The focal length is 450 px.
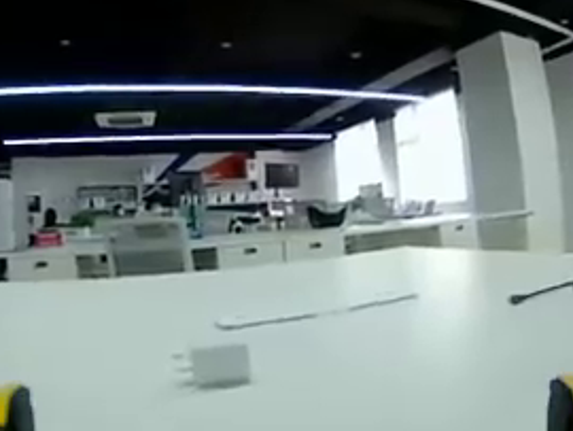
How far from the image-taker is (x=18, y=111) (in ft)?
16.36

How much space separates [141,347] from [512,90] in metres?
4.55

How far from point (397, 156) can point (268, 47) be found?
243.2 centimetres

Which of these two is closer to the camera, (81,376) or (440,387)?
(440,387)

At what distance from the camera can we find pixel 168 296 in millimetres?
773

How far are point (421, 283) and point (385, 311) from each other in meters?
0.18

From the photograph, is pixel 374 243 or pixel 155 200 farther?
pixel 155 200

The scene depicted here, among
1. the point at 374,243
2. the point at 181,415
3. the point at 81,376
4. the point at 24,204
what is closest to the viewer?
the point at 181,415

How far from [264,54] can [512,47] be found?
2736 millimetres

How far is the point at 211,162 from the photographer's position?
19.824 ft

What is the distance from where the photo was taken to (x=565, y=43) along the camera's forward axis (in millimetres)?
4396

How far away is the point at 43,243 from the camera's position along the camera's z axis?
104.42 inches

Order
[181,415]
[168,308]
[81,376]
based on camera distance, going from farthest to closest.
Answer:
[168,308] → [81,376] → [181,415]

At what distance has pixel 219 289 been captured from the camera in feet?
2.71

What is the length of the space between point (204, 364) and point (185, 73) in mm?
5040

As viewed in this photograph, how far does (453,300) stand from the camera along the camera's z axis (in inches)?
22.76

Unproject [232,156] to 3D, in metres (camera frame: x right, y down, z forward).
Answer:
(-0.753, -0.823, 6.157)

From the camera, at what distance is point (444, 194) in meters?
5.64

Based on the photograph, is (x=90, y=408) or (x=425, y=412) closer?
(x=425, y=412)

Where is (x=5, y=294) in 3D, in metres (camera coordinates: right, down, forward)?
(-0.567, 0.169, 0.768)

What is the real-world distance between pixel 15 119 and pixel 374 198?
193.31 inches

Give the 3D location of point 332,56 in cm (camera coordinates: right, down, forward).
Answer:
(52.6, -181.8, 488.8)

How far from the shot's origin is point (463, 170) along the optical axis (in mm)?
5352
